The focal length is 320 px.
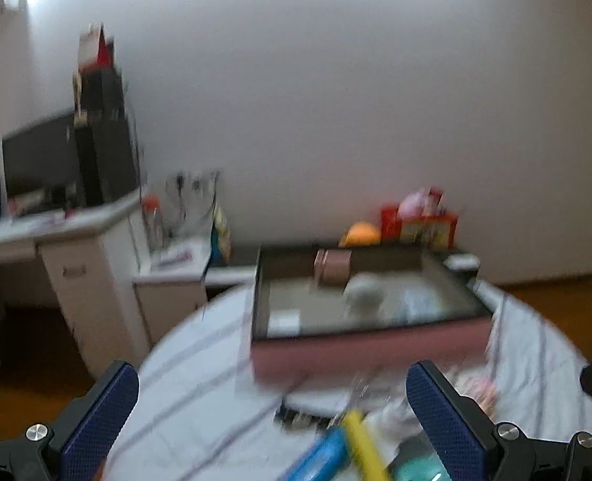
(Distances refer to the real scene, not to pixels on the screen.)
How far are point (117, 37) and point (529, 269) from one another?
8.886 feet

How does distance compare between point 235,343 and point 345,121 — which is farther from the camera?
point 345,121

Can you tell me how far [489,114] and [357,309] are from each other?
1.608 meters

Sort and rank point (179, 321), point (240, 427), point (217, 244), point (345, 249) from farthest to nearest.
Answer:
point (217, 244) → point (179, 321) → point (345, 249) → point (240, 427)

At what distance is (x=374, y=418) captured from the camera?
8.88 inches

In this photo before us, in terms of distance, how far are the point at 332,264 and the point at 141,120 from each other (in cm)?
128.5

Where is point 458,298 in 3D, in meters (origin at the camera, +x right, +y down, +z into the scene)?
(0.223, 0.074, 0.397)

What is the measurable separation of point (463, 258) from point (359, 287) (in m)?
1.150

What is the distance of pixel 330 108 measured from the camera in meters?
1.370

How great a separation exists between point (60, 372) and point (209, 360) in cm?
144.2

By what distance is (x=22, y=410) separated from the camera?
2.979ft

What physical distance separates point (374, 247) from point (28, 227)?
1.340 metres

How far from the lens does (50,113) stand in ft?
4.073

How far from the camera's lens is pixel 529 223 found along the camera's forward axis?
1624 mm

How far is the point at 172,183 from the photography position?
1.422 meters

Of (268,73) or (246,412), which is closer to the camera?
(246,412)

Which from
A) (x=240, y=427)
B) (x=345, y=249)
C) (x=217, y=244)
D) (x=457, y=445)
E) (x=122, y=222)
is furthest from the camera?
(x=217, y=244)

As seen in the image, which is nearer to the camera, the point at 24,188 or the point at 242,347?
the point at 242,347

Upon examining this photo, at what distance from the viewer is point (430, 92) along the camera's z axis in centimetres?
136.2

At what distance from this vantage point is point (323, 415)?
0.256 meters

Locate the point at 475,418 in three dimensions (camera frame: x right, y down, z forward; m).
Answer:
(0.051, 0.047, 0.069)

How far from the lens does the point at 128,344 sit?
110.1cm

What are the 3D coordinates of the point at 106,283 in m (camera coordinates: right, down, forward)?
(-0.672, 0.142, 1.003)
